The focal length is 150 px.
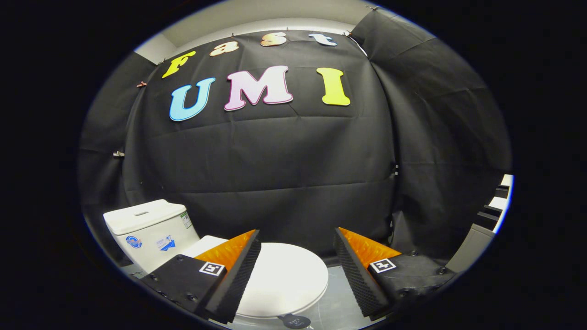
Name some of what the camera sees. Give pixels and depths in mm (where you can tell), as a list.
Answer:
- grey floor [336, 298]
- toilet lid [286, 279]
- small dark round tag [296, 322]
- black cloth wall [275, 183]: 716 mm
- white toilet tank [149, 231]

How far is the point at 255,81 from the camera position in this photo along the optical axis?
666 millimetres

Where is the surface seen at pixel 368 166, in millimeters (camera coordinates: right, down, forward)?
(397, -4, 756)

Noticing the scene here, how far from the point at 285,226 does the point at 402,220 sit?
0.734 m

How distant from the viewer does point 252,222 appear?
28.03 inches

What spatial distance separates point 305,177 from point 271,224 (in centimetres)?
34.5

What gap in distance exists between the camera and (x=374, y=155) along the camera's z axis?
2.480 feet

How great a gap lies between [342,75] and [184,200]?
130.6cm

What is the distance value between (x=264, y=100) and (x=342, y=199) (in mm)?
727

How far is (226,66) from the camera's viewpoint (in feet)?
2.080

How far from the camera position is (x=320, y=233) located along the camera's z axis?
29.95 inches

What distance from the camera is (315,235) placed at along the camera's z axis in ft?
2.489

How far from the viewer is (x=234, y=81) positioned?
0.651m

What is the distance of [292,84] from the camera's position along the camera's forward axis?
68.9 centimetres

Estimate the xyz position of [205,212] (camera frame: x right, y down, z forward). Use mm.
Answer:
(-519, 293, 677)

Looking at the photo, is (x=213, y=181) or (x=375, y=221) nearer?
(x=213, y=181)

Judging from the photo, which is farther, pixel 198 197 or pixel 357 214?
pixel 357 214
